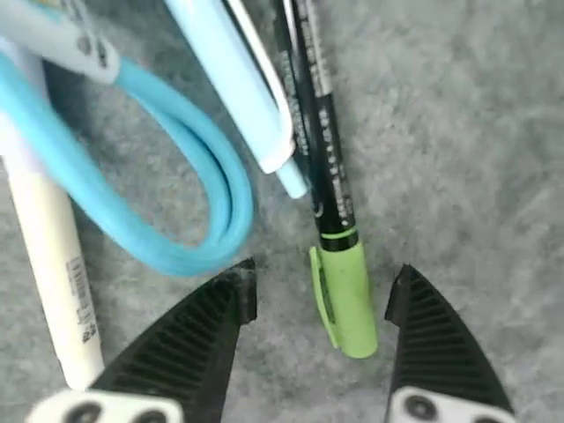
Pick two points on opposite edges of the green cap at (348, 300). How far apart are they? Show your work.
Real size ~ 1.6 cm
Edge pixels: (317, 305), (370, 297)
Size in pixels = sqrt((370 - 317)**2 + (305 - 297)**2) = 54 px
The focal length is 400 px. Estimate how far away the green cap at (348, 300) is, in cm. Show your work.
Distance from the camera = focal length * real size / size in pixels = 400 * 1.6 / 54 = 11.9 cm
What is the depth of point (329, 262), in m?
0.11
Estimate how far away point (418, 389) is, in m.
0.08
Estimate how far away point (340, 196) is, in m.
0.10
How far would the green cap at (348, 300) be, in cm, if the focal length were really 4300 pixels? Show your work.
Distance from the camera = focal length * real size / size in pixels = 4300 * 1.6 / 54 = 127.4 cm
